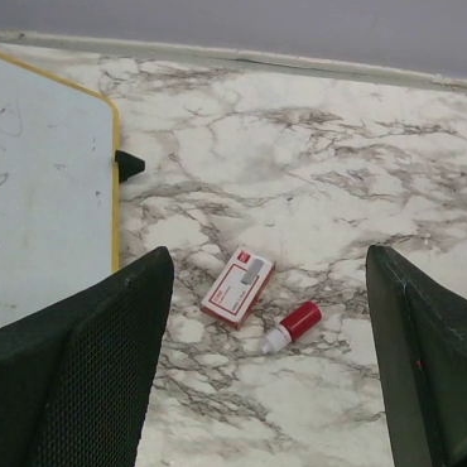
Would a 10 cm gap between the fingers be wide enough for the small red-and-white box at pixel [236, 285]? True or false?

True

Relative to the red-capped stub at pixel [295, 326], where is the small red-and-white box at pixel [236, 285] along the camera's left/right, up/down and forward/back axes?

5.1 cm left, 3.0 cm up, 1.8 cm forward

